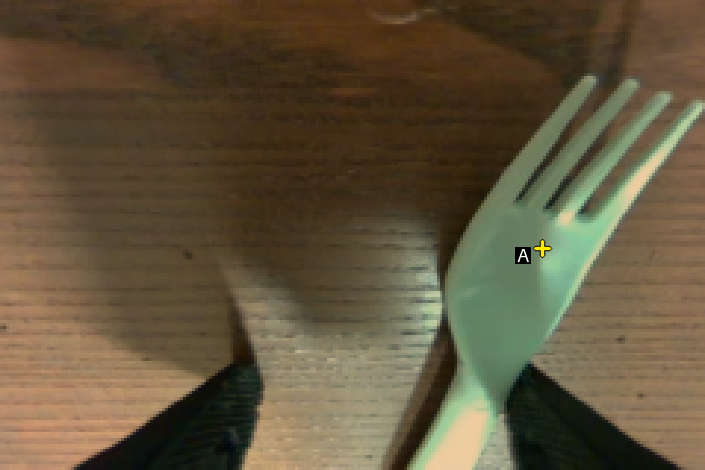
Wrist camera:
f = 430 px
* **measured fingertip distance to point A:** 1.9 inches
